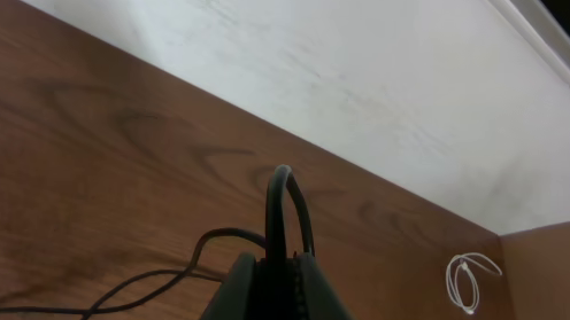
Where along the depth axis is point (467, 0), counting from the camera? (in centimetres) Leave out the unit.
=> 39.3
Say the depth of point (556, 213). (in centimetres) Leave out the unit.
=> 87.6
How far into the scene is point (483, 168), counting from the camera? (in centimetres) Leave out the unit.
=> 71.2
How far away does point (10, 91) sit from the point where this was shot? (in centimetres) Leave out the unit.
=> 39.2
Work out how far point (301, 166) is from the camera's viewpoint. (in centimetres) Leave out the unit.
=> 63.9
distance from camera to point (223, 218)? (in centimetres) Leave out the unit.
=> 50.9
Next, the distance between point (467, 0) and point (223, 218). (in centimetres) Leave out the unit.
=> 39.2
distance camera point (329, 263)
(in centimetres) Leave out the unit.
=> 60.5
